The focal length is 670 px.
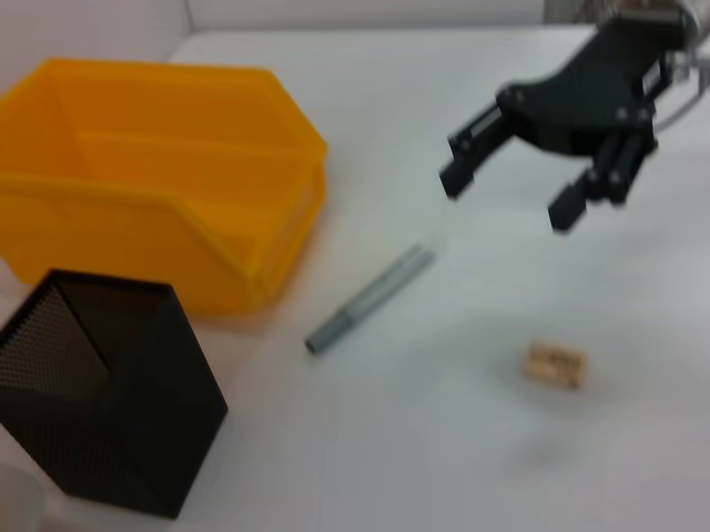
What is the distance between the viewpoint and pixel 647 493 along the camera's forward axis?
1.083ft

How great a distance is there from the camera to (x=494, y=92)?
0.612 metres

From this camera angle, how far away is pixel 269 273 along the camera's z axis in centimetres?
41.5

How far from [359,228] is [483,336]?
0.135 metres

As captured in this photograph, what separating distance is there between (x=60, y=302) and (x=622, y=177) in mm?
277

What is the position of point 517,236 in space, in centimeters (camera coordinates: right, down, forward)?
(11.8, -2.2, 47.3)

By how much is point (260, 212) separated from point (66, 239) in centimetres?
14.5

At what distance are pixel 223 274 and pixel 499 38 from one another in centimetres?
43.3

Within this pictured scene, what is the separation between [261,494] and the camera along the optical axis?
35.6 centimetres

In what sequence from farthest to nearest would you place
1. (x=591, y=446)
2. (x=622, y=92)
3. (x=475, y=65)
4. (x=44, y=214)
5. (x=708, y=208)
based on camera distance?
(x=475, y=65) > (x=708, y=208) > (x=44, y=214) > (x=591, y=446) > (x=622, y=92)

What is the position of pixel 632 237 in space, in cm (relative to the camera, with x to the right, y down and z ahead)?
(19.1, -2.1, 45.7)

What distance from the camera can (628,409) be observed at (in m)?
0.364

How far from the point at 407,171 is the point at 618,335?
217 mm

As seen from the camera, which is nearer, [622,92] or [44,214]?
[622,92]

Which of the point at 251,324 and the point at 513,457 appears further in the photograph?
the point at 251,324

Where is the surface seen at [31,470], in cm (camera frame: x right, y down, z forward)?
(-17.9, 11.5, 38.7)

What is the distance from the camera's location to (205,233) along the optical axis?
375 millimetres

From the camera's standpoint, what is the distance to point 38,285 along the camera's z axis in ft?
1.101

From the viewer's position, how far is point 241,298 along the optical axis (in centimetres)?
41.3

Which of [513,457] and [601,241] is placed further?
[601,241]

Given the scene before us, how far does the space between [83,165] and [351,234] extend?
0.727ft

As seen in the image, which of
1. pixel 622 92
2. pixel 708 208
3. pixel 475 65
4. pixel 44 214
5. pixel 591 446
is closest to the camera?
pixel 622 92

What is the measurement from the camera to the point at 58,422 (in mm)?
297
